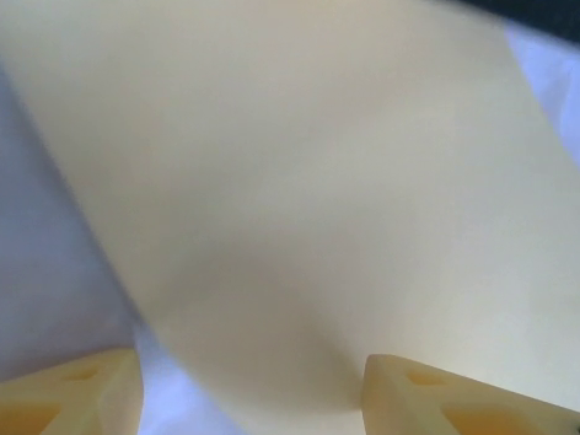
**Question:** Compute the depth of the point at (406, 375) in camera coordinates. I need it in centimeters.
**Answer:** The depth is 8.3 cm.

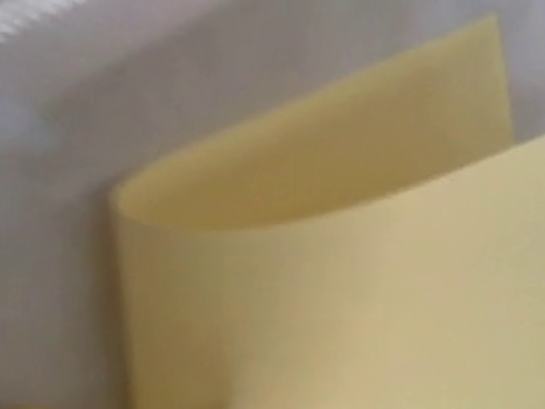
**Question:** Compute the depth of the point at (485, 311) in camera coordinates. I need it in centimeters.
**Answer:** The depth is 15.3 cm.

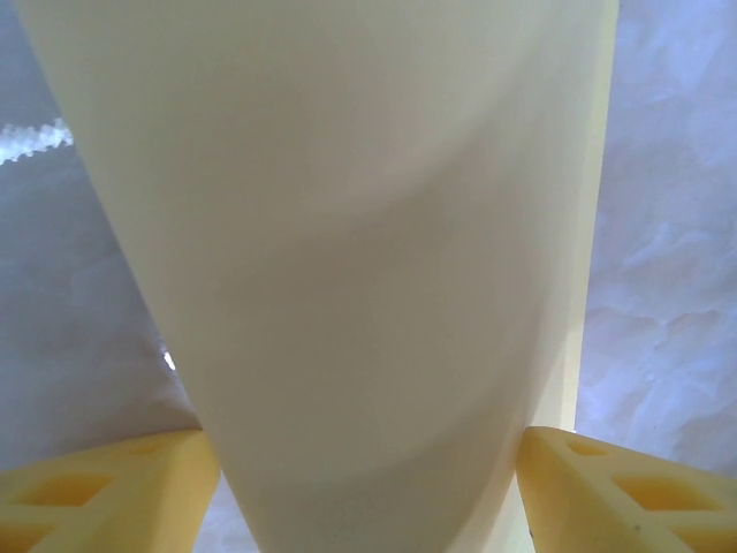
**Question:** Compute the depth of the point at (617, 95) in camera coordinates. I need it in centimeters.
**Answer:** The depth is 8.3 cm.

